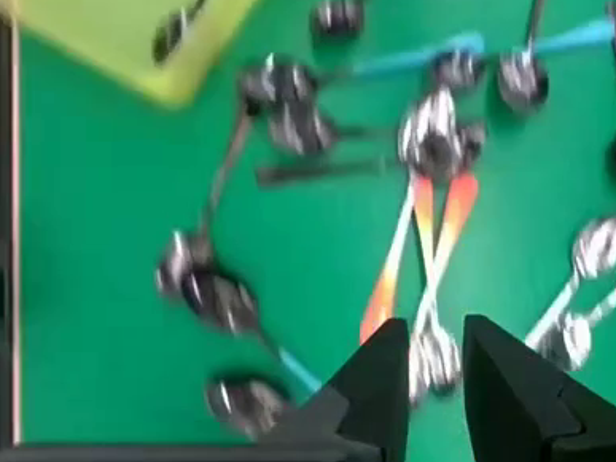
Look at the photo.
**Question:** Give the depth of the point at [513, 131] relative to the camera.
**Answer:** 40.5 centimeters

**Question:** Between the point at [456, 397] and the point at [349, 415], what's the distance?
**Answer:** 34.5 centimeters

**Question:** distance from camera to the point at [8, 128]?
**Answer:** 42.8 centimeters

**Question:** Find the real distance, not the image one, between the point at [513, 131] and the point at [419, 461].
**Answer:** 26.9 centimeters

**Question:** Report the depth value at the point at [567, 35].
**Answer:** 41.3 centimeters

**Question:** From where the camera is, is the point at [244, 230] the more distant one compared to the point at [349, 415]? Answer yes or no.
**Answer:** yes

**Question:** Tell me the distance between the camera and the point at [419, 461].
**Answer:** 36.8 centimeters

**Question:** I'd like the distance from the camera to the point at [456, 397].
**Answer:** 37.5 centimeters

